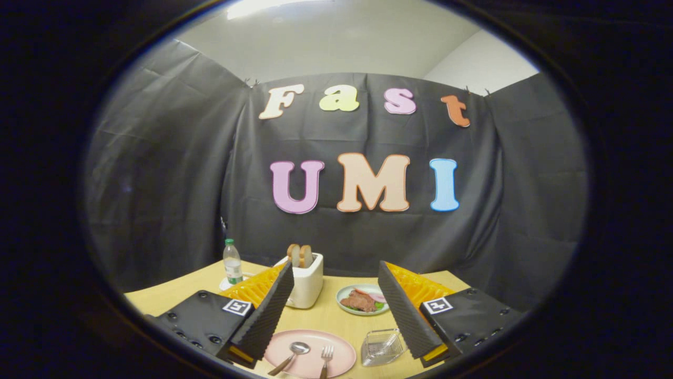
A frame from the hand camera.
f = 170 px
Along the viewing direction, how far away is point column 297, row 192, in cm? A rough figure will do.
85cm.
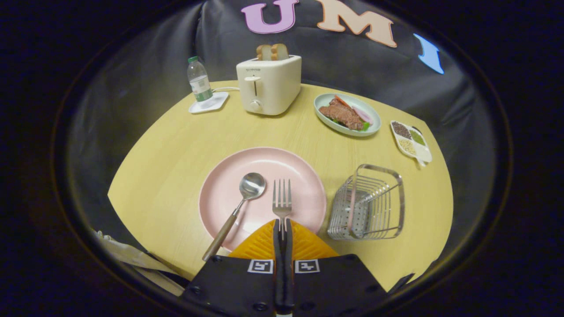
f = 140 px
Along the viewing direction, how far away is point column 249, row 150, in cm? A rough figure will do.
27cm.
